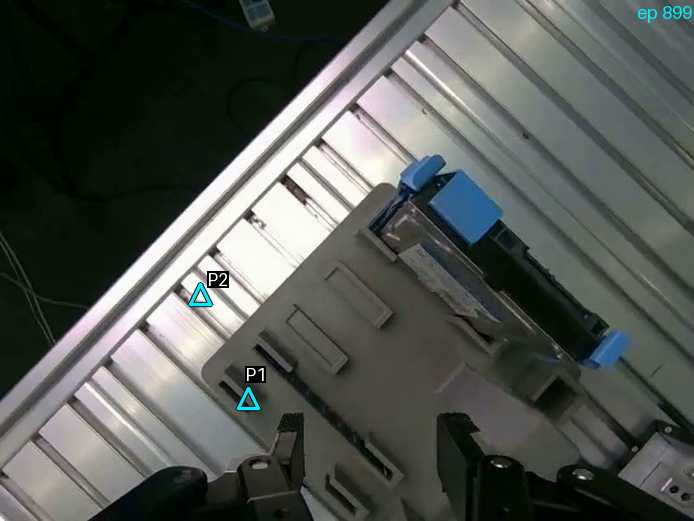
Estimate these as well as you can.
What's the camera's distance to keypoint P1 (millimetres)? 304mm.
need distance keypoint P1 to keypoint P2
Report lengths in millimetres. 91mm.
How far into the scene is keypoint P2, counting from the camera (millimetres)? 338mm.
